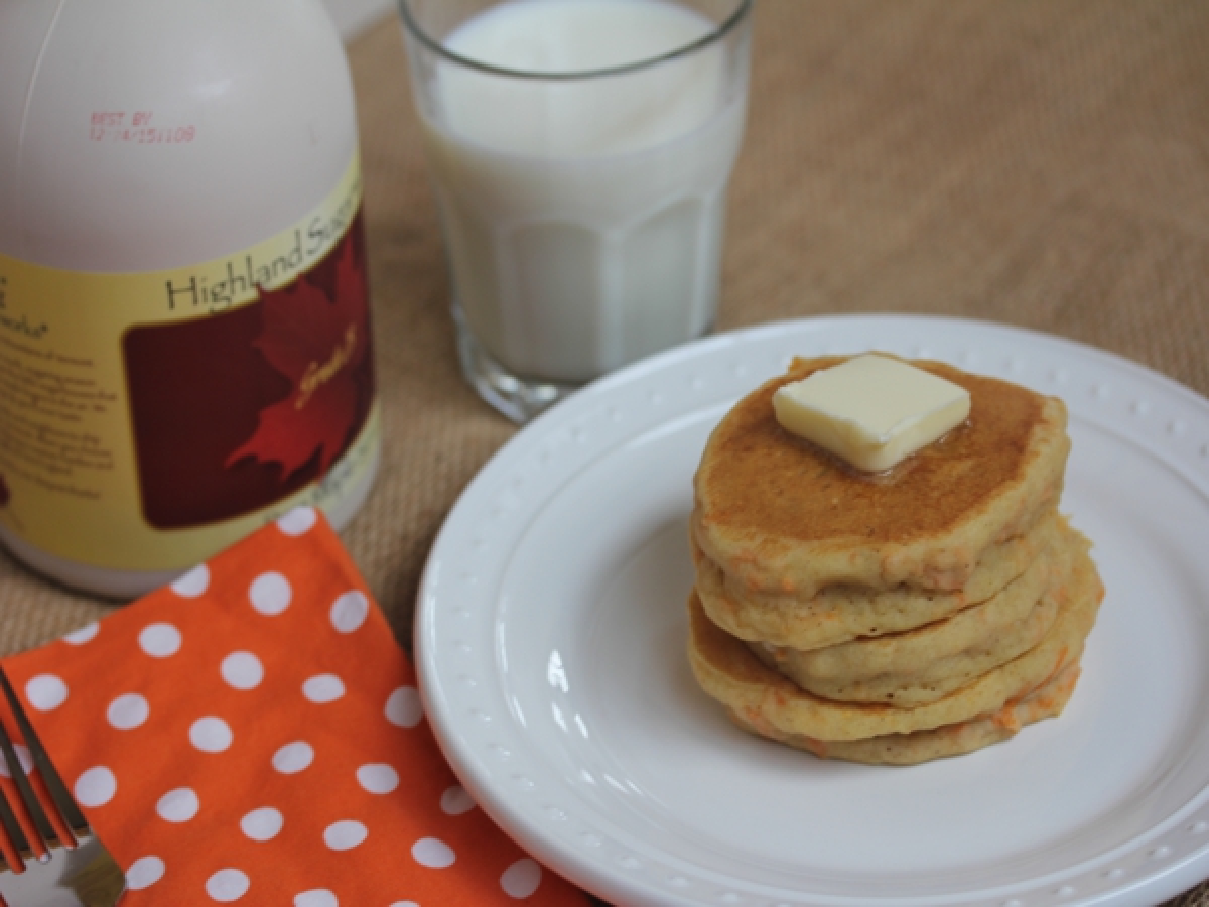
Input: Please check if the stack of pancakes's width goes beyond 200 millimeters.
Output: No
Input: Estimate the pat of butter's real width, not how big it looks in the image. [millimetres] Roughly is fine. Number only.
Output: 25
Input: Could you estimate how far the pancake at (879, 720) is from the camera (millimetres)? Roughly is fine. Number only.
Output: 448
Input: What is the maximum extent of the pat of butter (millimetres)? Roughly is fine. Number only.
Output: 42
